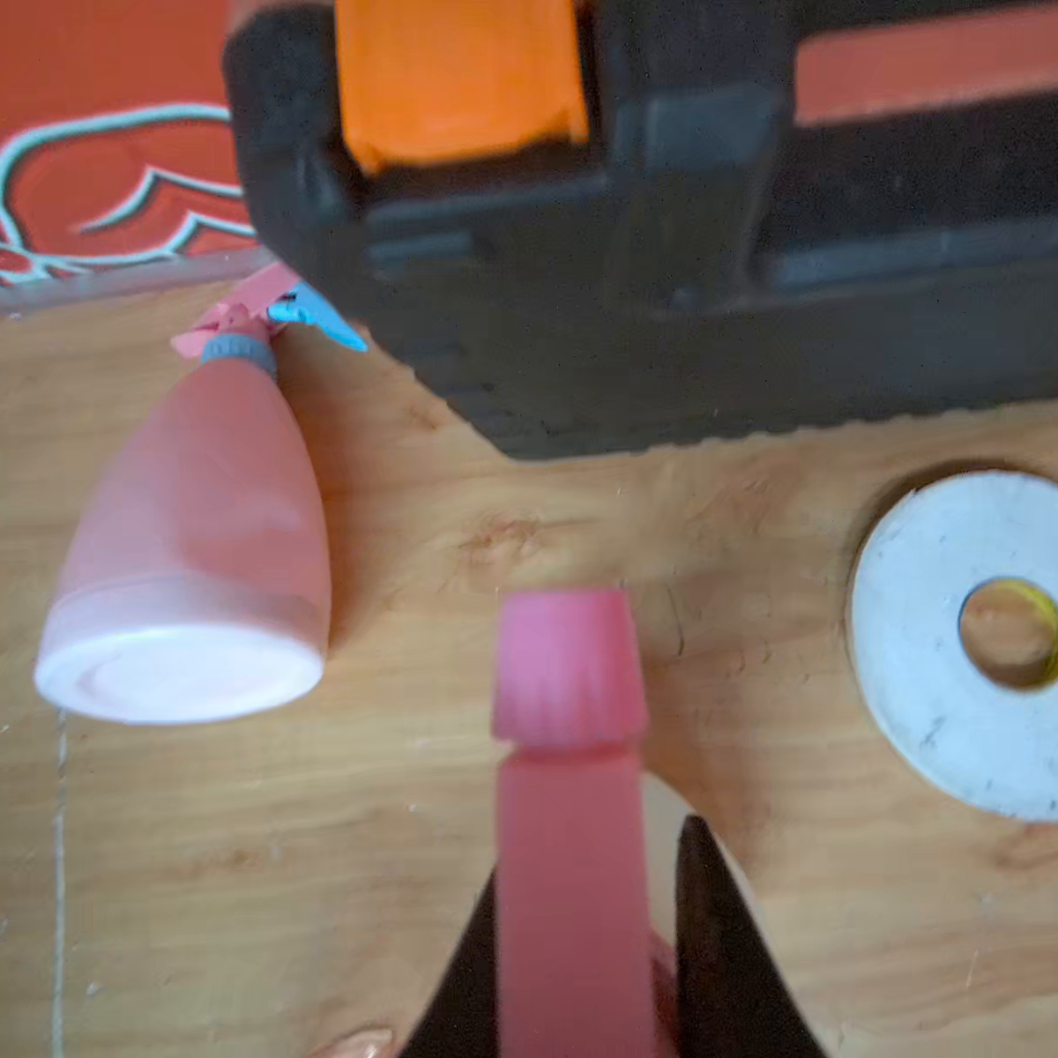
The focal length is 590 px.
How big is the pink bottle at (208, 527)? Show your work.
Physical size ≈ 17.3 cm
Edges: (167, 723), (253, 315)
Size in pixels = √((253 - 167)² + (723 - 315)²) = 417 px
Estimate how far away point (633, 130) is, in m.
0.084
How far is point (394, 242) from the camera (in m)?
0.097
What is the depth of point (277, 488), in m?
0.222
